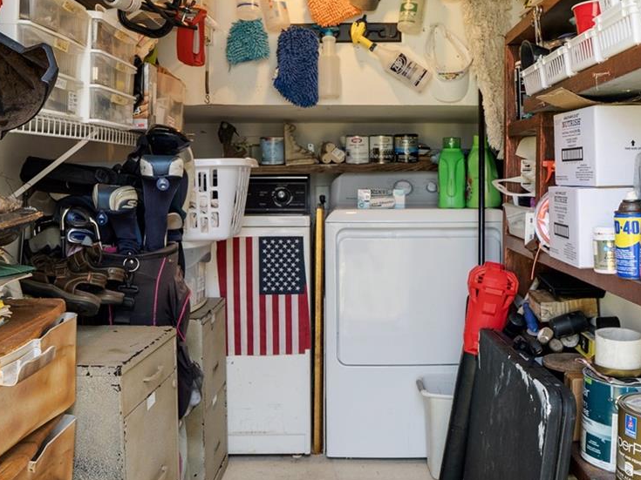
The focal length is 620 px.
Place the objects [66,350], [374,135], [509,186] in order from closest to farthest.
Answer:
1. [66,350]
2. [509,186]
3. [374,135]

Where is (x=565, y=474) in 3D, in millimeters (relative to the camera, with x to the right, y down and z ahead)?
(667, 632, 1694)

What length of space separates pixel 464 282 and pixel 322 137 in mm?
1275

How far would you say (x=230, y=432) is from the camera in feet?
10.3

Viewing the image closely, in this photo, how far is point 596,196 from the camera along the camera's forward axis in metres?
1.67

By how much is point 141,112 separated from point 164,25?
0.33 metres

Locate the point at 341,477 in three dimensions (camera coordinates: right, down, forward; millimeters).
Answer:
(102, 1086, 2907)

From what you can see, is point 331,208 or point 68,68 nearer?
point 68,68

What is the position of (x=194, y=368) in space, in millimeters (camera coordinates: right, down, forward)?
(-476, 482, 2407)

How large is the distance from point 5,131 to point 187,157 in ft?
3.89

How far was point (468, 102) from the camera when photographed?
3.02 meters

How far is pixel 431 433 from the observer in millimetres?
2860

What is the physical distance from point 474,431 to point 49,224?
67.8 inches

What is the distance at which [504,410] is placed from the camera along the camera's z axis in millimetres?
2048

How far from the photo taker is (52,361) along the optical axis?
145 centimetres

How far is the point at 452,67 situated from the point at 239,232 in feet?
4.28

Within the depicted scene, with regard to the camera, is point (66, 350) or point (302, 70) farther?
point (302, 70)

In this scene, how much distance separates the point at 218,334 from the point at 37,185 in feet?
3.50

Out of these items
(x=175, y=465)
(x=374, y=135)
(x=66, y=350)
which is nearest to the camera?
(x=66, y=350)

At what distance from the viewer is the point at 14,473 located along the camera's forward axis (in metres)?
1.31

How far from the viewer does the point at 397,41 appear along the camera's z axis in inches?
119

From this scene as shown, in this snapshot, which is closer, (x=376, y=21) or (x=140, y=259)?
(x=140, y=259)

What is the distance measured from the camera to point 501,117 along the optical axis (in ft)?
9.28
